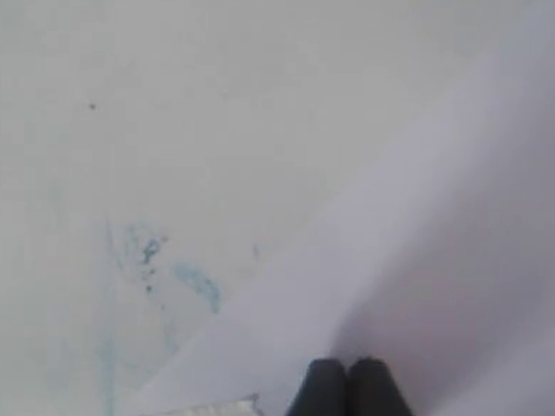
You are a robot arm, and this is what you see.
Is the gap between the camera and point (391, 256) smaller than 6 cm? No.
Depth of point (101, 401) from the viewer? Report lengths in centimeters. Around 12.0 cm.
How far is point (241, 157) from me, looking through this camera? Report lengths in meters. Around 0.118 m.
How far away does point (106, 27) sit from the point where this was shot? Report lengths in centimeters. Around 11.6 cm.
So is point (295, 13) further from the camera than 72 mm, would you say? Yes.
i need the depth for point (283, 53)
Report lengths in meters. Around 0.117 m.
